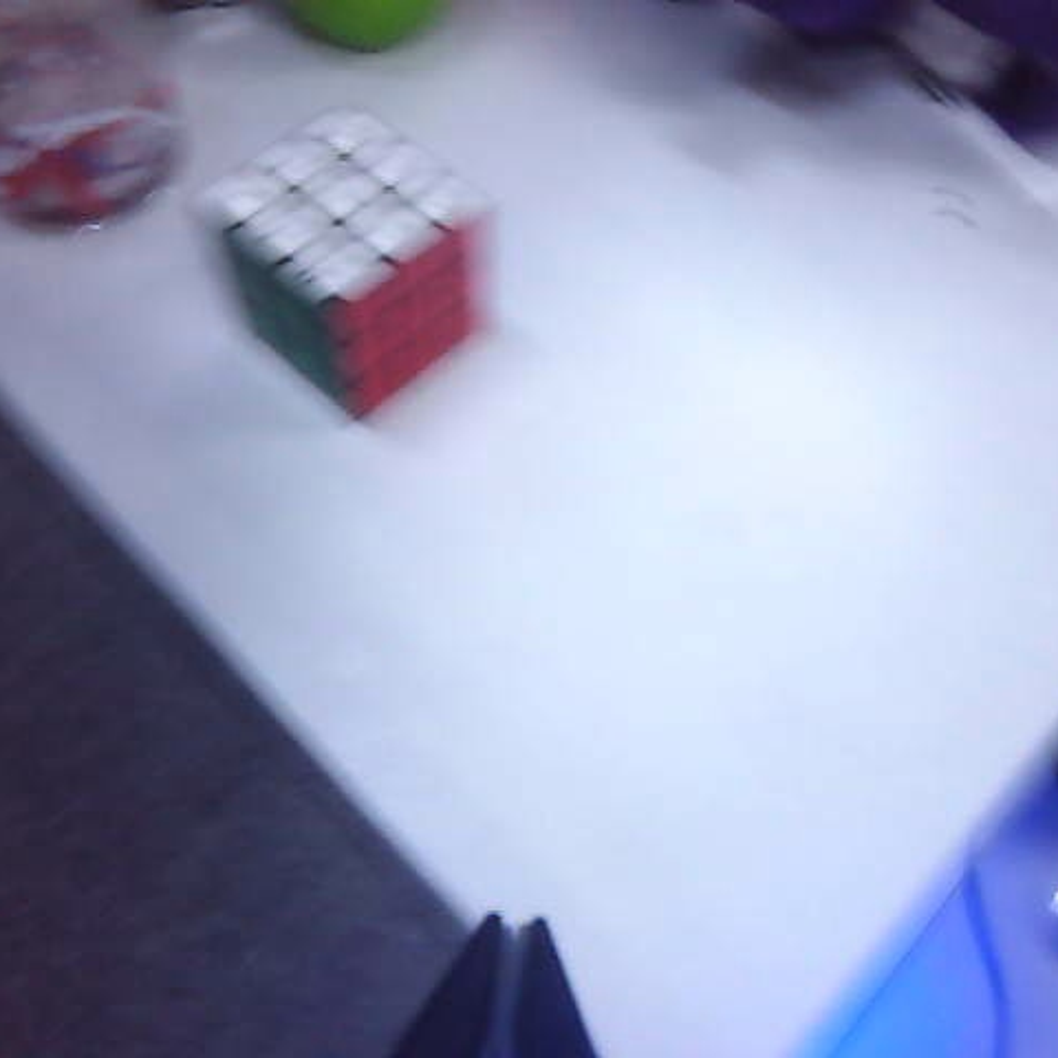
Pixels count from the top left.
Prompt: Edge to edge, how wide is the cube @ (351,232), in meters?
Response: about 0.077m

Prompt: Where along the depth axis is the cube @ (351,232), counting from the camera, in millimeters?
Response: about 272mm

